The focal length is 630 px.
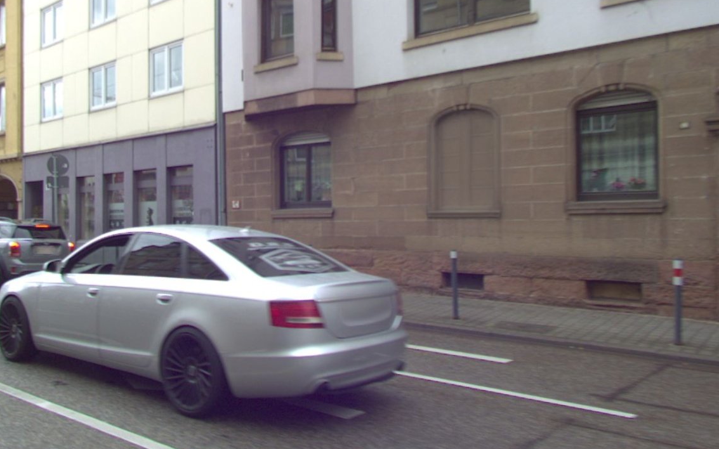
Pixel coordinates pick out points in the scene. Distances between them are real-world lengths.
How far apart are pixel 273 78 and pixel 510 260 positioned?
6166 millimetres

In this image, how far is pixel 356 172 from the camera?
43.7ft

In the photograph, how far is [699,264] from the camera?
9.98 metres

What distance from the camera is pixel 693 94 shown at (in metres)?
10.1

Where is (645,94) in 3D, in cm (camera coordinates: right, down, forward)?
(436, -196, 1055)

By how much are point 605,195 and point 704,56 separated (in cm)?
237

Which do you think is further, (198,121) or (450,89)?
(198,121)

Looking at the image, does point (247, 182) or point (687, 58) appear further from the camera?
point (247, 182)

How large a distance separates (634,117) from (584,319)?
11.5 feet

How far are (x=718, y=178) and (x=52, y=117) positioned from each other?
18.9 meters

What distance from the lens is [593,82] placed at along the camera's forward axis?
423 inches

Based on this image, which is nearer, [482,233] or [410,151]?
[482,233]

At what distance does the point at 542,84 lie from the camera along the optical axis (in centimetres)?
1126

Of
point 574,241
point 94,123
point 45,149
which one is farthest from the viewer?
point 45,149

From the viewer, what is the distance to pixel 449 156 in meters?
12.9

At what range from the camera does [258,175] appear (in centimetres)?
1489

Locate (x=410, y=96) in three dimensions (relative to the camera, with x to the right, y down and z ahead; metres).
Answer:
(0.96, -2.44, 12.58)

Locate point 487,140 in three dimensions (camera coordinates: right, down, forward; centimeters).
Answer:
(237, -156, 1252)

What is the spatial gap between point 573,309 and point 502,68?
13.6 ft

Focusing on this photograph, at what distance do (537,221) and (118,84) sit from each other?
12.7 metres

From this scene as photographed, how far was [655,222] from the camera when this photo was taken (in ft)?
34.0

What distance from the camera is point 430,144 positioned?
12412 millimetres

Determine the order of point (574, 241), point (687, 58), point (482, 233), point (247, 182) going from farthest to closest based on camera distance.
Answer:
point (247, 182) > point (482, 233) > point (574, 241) > point (687, 58)
